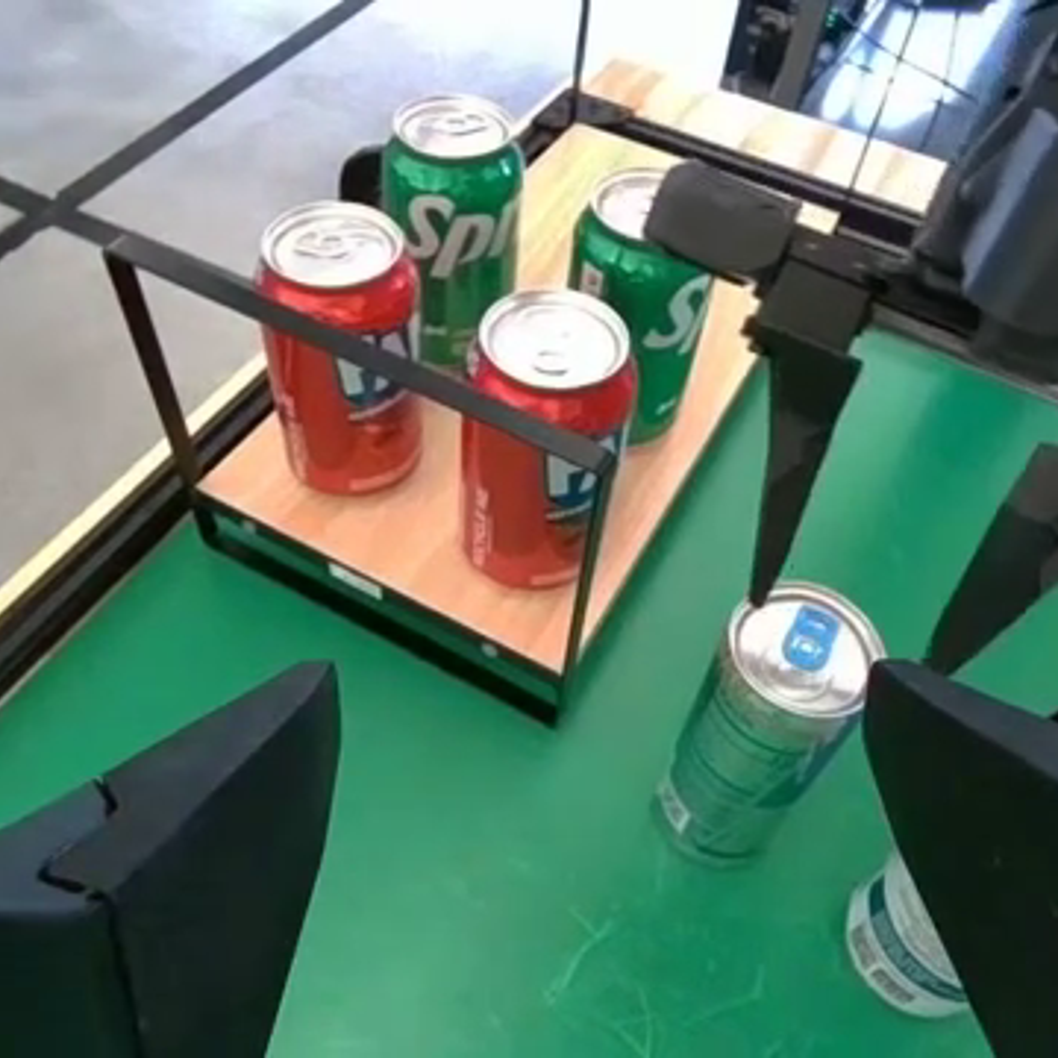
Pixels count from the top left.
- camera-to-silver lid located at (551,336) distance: 0.353 metres.
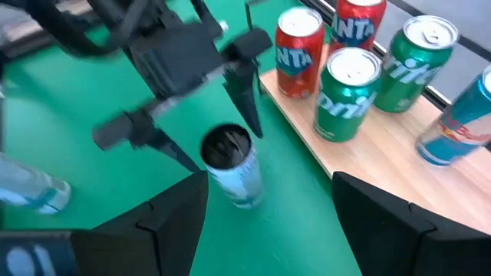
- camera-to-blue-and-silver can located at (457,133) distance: 0.267 metres.
